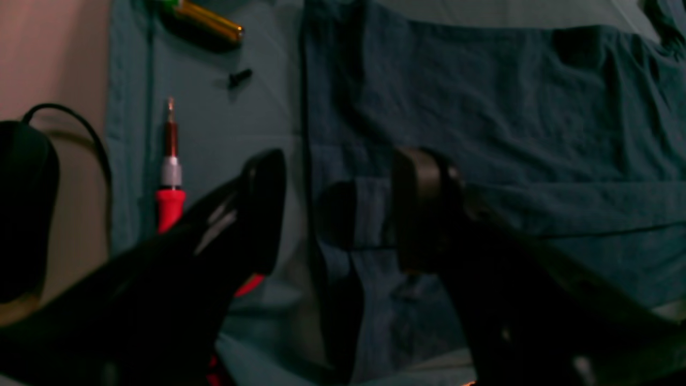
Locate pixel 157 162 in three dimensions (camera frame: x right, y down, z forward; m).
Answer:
(-0.127, -0.022, 0.192)

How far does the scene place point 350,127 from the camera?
0.723 ft

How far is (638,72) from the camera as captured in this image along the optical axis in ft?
0.912

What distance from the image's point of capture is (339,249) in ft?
0.687

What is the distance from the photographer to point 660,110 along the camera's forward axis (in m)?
0.277

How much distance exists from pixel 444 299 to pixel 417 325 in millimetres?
29

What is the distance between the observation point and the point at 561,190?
0.798 ft

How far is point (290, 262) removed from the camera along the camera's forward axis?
0.684ft

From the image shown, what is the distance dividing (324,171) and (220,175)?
7.3 cm

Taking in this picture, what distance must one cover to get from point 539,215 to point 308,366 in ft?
0.690

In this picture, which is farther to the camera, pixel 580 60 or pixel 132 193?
pixel 580 60

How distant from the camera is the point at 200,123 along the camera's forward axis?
0.664 ft

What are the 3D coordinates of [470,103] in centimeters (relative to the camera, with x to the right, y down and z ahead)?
(10.3, -7.8, 24.4)

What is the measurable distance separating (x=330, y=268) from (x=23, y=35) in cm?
25.3

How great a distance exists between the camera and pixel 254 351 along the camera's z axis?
0.197 m

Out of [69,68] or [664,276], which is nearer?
[69,68]

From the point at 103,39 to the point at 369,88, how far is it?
0.185 meters

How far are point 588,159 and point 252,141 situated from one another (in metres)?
0.291

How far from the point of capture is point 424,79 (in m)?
0.237

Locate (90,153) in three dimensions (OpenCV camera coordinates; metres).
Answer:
(-0.168, -0.028, 0.187)
